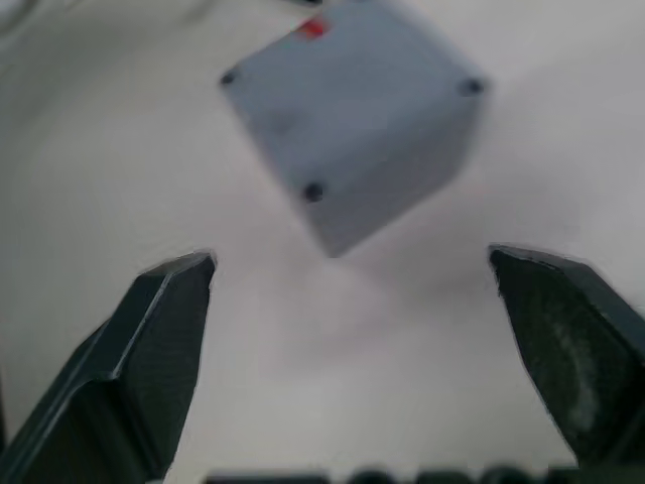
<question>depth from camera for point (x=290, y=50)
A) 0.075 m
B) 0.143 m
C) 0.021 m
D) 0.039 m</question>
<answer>B</answer>
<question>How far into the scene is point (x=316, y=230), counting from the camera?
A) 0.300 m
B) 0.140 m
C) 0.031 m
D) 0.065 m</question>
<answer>B</answer>
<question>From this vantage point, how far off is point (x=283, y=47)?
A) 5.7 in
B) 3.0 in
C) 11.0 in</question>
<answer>A</answer>
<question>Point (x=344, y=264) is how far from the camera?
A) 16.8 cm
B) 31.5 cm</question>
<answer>A</answer>
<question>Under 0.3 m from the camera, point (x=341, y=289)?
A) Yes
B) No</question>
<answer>A</answer>
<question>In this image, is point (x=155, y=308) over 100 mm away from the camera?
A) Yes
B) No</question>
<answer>B</answer>
